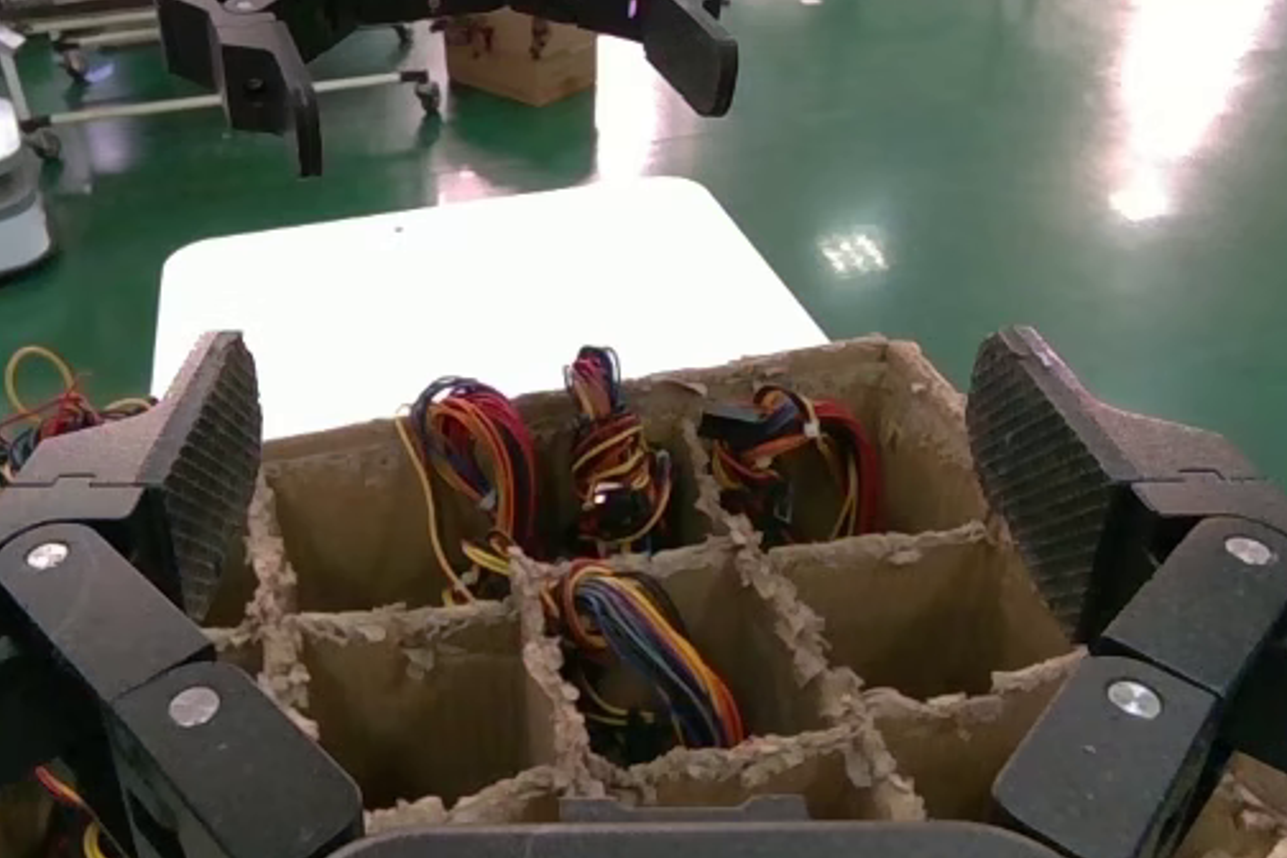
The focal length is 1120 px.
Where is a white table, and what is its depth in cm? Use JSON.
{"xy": [468, 294], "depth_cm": 105.9}
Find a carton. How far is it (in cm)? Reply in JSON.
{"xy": [877, 371], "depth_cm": 50.2}
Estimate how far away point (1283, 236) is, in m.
2.437
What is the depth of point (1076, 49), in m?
3.302
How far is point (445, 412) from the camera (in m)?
0.454
